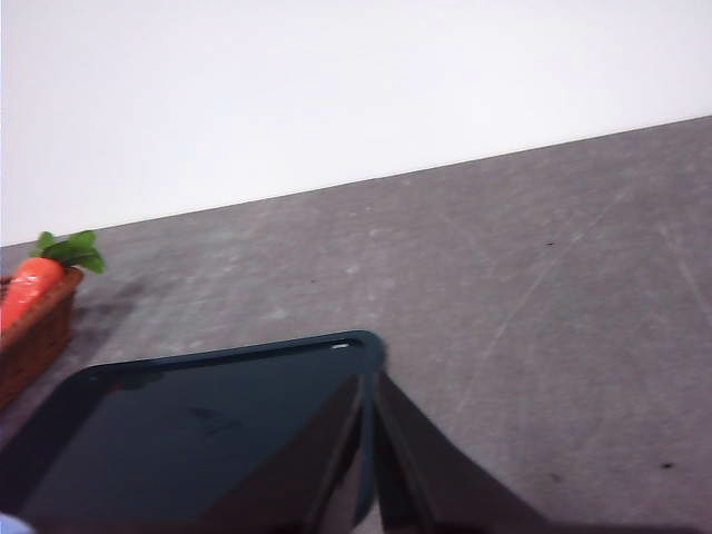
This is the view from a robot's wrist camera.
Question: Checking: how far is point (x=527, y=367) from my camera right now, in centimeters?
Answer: It's 32.8 cm away.

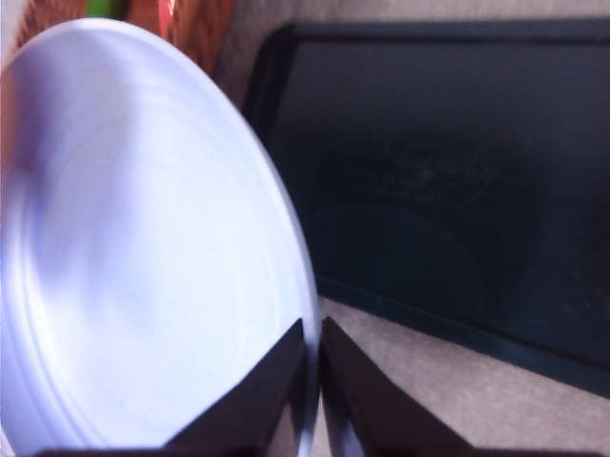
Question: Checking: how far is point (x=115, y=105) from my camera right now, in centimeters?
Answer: It's 16.8 cm away.

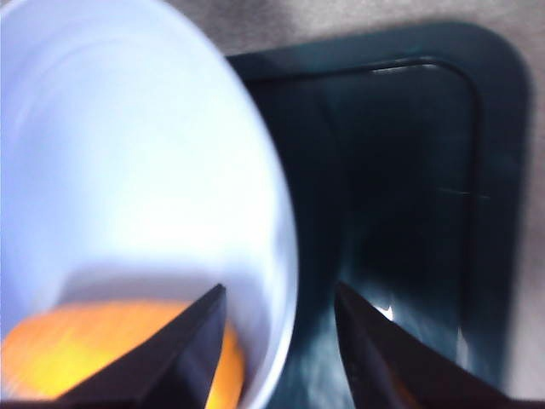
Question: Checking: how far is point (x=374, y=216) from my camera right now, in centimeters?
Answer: It's 13.2 cm away.

